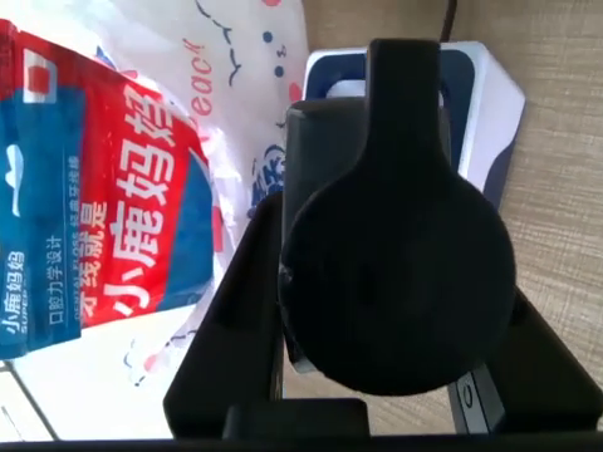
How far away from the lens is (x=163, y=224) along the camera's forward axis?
0.833 ft

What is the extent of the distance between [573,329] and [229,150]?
7.55 inches

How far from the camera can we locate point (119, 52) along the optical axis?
0.230 metres

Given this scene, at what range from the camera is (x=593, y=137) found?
178 mm

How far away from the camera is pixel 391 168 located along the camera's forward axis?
0.213 feet

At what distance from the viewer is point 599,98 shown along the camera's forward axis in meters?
0.179

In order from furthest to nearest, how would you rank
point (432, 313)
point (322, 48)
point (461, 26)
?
point (322, 48) → point (461, 26) → point (432, 313)

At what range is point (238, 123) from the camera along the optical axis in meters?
0.243

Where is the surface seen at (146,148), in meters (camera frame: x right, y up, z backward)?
(-0.090, 0.045, -0.241)

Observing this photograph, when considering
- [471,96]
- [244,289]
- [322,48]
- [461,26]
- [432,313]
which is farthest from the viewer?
[322,48]

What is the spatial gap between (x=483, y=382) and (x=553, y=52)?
0.189 meters

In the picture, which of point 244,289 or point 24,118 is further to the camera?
point 24,118

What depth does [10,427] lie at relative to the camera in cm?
216.5

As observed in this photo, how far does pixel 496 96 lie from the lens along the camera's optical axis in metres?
0.166

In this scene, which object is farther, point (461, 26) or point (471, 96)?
point (461, 26)

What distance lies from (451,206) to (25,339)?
19.6 cm

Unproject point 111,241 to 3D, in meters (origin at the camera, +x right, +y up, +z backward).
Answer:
(-0.106, -0.009, -0.232)

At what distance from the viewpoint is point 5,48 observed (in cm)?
18.5

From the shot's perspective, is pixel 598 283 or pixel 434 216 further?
pixel 598 283

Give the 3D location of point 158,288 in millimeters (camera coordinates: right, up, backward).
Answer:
(-89, -39, -259)

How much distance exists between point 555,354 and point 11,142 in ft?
0.713

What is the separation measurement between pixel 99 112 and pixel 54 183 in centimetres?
4.9
